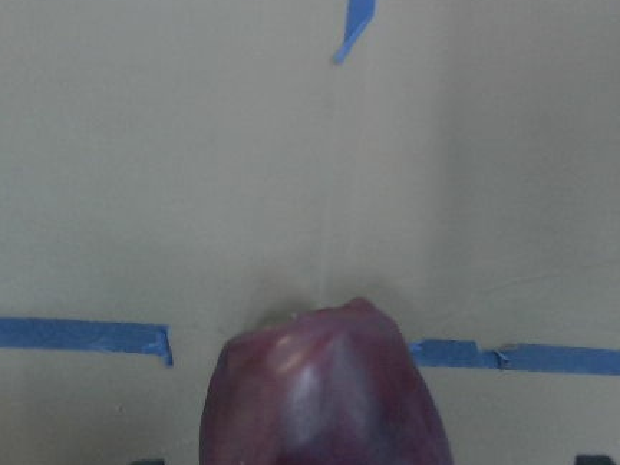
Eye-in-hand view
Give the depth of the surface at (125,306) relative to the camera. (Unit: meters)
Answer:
0.22 metres
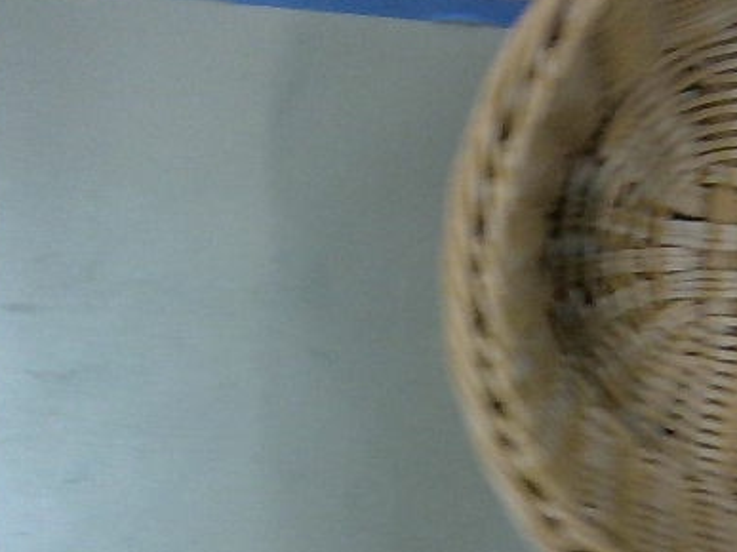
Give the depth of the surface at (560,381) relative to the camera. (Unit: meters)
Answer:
0.30 metres
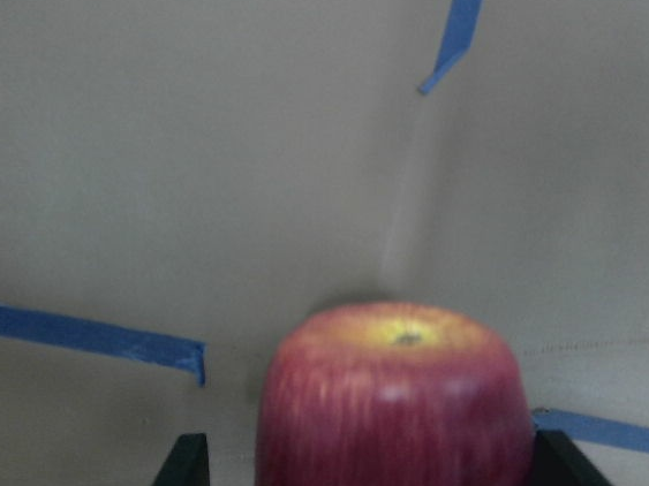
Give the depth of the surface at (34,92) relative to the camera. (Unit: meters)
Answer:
0.16 metres
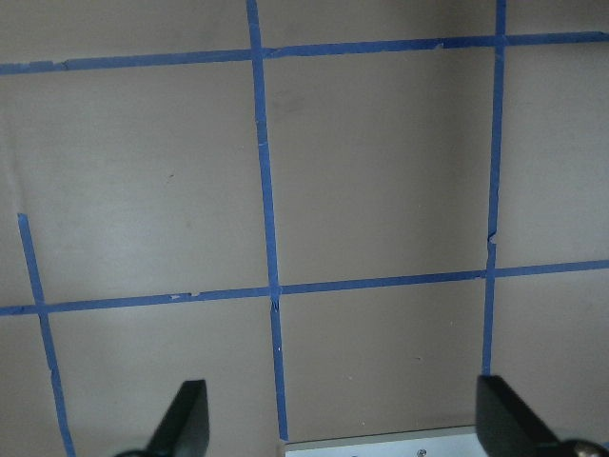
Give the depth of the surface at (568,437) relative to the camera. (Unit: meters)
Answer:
0.54 metres
